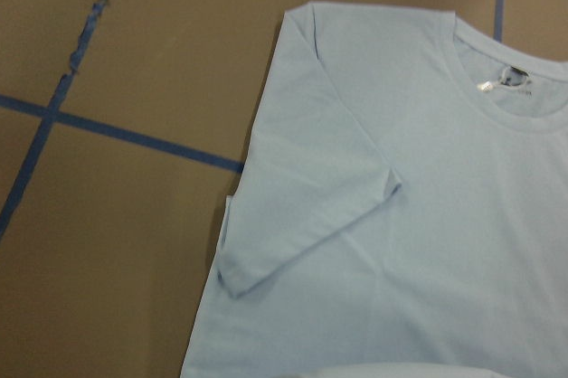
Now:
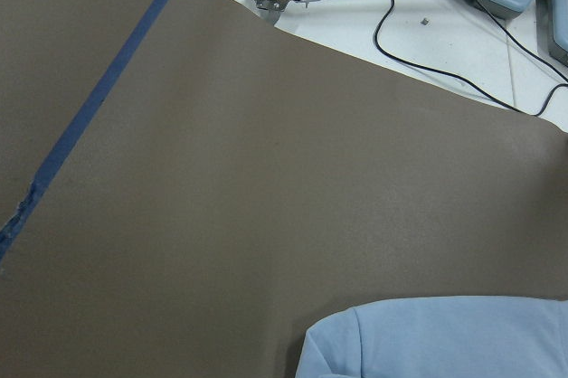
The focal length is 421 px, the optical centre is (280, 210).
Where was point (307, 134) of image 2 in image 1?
out of view
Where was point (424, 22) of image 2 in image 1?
out of view
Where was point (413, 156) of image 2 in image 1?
out of view
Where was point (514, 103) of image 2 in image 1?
out of view
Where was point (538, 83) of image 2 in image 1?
out of view
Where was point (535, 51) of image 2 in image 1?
out of view
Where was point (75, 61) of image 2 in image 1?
out of view
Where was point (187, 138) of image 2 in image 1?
out of view
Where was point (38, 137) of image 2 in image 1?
out of view
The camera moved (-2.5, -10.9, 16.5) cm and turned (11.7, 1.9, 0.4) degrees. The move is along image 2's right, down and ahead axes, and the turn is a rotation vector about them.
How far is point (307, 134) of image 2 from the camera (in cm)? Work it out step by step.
In image 1: out of view, so can't triangulate
Depth by eye: about 29.8 cm
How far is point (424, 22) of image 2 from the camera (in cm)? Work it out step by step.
In image 1: out of view, so can't triangulate
Depth by eye: about 59.2 cm
